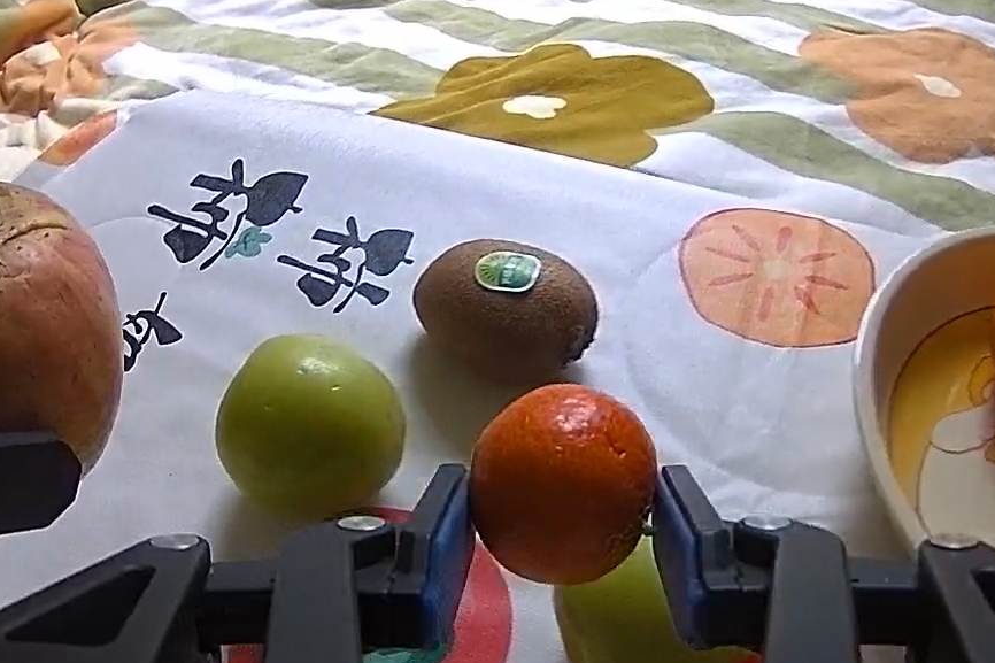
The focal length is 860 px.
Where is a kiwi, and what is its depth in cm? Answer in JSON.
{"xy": [506, 311], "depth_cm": 27.3}
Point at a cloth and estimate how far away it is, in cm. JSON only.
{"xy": [615, 243], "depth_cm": 34.6}
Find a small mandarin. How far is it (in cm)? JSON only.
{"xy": [563, 484], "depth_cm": 12.9}
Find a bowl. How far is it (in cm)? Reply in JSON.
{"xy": [879, 426], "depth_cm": 25.2}
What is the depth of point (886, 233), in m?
0.36
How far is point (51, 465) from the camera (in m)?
0.12
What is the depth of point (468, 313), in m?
0.28
